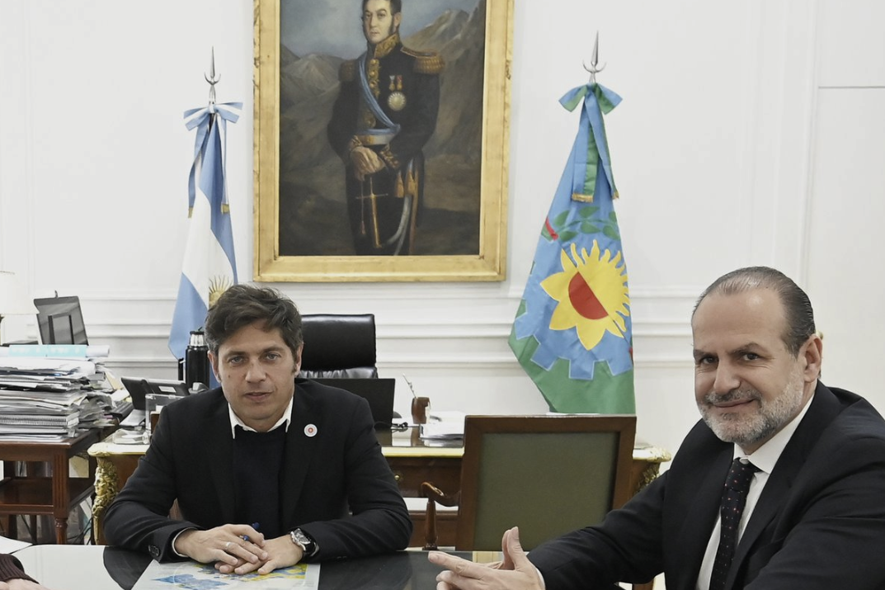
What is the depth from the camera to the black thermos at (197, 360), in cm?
430.5
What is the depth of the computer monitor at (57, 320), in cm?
480.1
